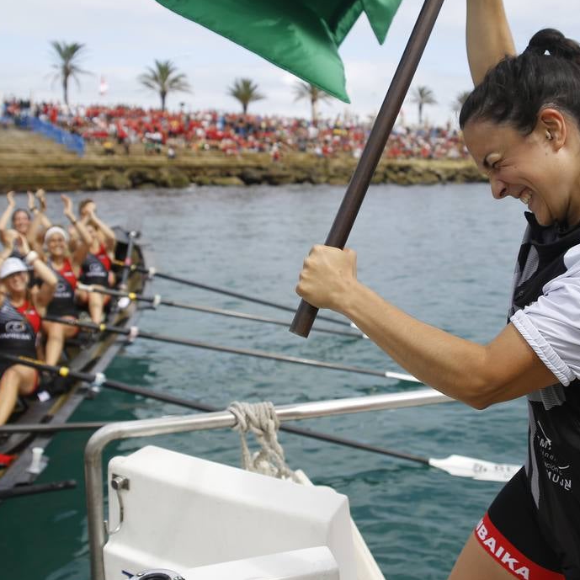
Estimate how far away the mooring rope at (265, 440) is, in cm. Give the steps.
Edges: (231, 403), (299, 481)
Real size ≈ 38.0 cm
Size in pixels = √((299 − 231)² + (481 − 403)²) = 103 px
Focal length ≈ 700 px
Distance from the camera = focal length × real size / size in pixels = 700 × 38.0 / 103 = 258.3 cm
